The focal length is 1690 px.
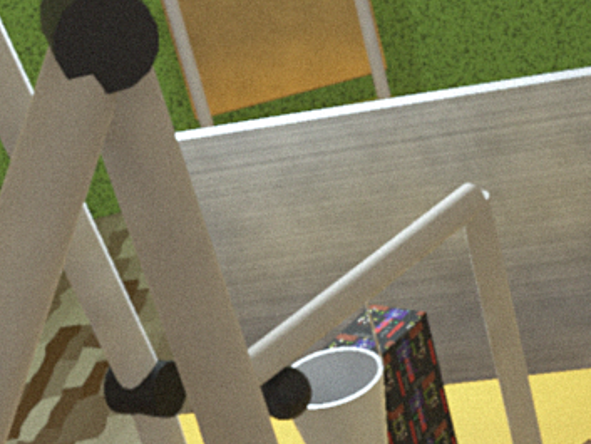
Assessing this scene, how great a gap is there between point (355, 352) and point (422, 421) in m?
0.27

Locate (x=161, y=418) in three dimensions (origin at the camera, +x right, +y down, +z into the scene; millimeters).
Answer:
(-130, 190, 1633)

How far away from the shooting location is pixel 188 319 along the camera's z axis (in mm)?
1041

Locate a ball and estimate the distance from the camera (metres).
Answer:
(287, 394), 1.290 metres

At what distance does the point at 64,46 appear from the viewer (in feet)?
3.11

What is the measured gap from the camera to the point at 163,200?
1.01 meters

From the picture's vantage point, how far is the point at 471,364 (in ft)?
6.64

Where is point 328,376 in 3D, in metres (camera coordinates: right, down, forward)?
(0.029, 0.132, 1.441)

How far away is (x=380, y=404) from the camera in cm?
139.0

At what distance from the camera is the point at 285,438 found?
1826mm

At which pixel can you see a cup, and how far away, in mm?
(350, 421), 1370 mm

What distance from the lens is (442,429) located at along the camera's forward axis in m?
1.70

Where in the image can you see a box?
(407, 397)

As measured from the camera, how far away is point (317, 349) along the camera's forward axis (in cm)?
205.4
